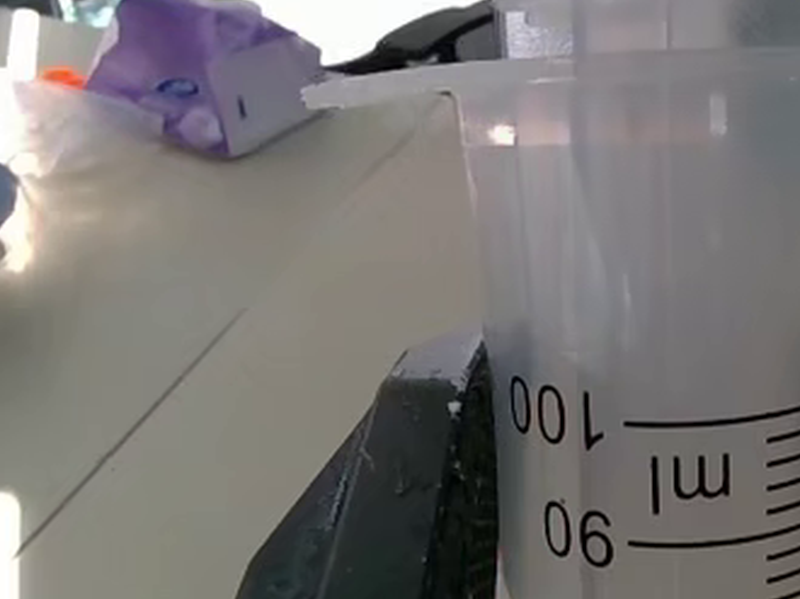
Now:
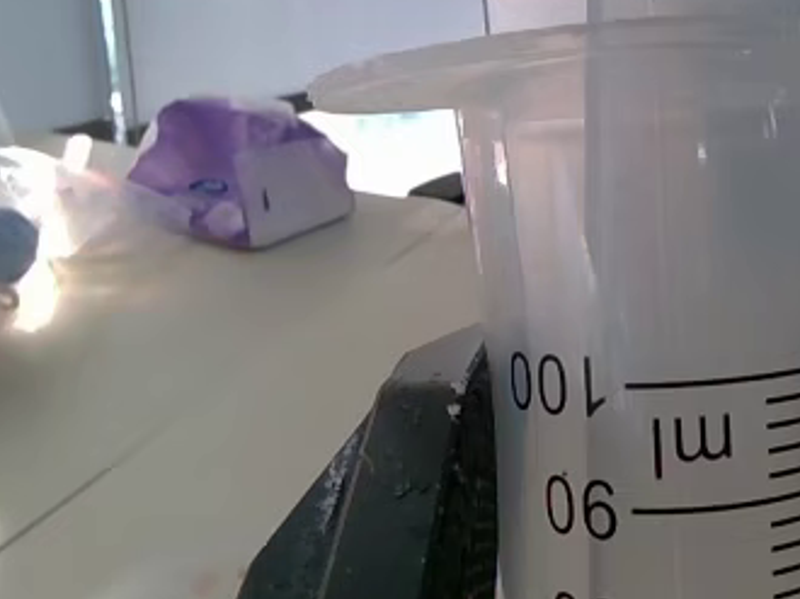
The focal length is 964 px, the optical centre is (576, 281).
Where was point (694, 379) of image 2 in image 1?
moved
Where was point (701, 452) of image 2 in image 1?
moved
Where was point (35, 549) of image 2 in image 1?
[64, 537]
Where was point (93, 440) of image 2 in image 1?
[102, 403]
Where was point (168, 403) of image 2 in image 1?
[171, 356]
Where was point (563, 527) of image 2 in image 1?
moved
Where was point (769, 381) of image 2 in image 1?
moved
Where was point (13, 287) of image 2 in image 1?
out of view
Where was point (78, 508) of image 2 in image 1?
[101, 484]
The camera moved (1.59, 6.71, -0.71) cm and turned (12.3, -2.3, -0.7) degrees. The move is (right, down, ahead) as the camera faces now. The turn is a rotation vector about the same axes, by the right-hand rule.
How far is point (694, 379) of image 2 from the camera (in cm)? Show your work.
In image 1: it moved, so can't triangulate
Depth ≈ 7.8 cm
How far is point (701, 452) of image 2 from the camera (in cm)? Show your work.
In image 1: it moved, so can't triangulate
Depth ≈ 7.8 cm
